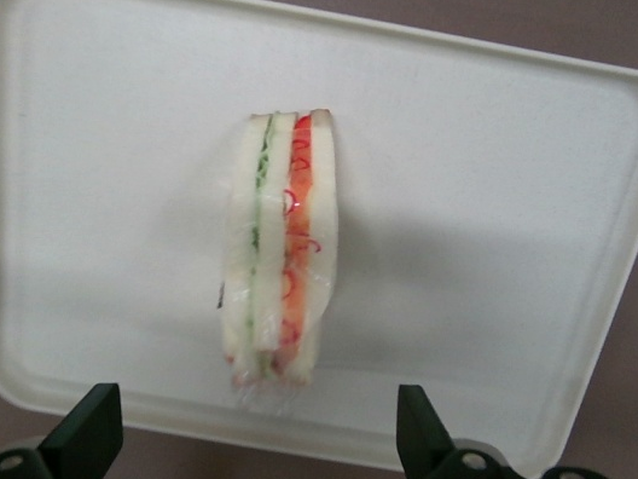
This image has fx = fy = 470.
The camera depth at the tray located at column 91, row 162 is 10.5 inches.
The difference in camera distance, the surface at column 421, row 330 minus the surface at column 207, row 64, is 1.6 inches.
Relative to the camera, the surface at column 471, row 88 sits at a depth of 10.2 inches.
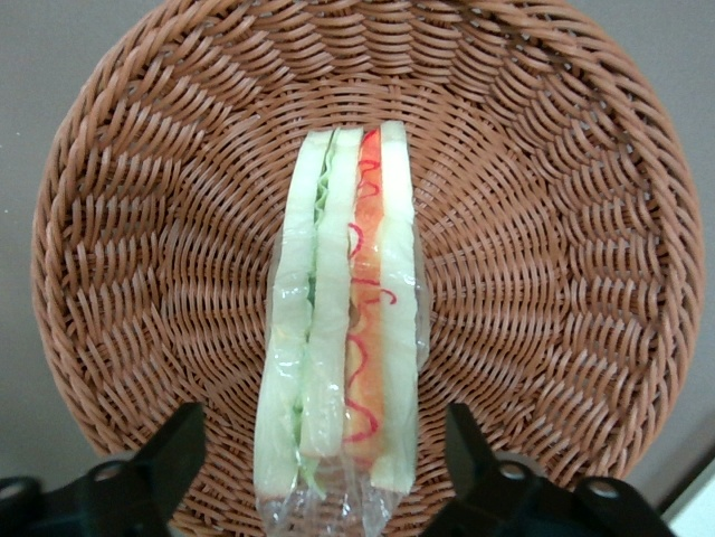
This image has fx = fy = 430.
The camera depth at the sandwich located at column 341, row 323 is 5.6 inches.
The difference in camera distance, the surface at column 174, row 335 minus the surface at column 285, row 434, is 4.6 inches.
Relative to the camera, the reddish-brown wicker basket located at column 559, row 224 sits at a depth of 8.7 inches.
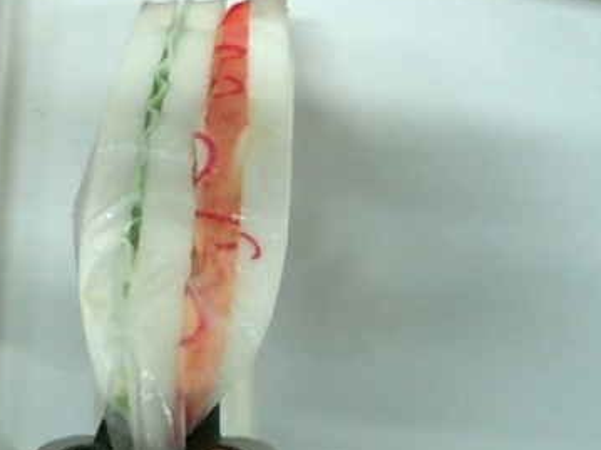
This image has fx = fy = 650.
The camera depth at the tray located at column 516, row 209 is 10.2 inches.
The difference in camera distance, the surface at column 293, row 191 minus the sandwich located at column 190, row 243, is 4.2 inches.
Relative to the camera, the surface at column 429, row 245 sits at a depth of 10.4 inches.
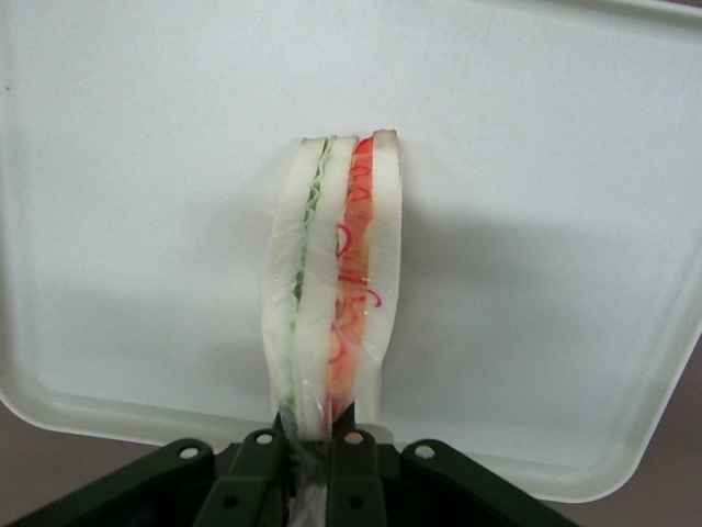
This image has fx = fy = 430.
The camera depth at the surface at column 353, row 340 is 5.8 inches.
Relative to the camera, the tray located at column 132, row 220 sits at a depth of 8.7 inches.
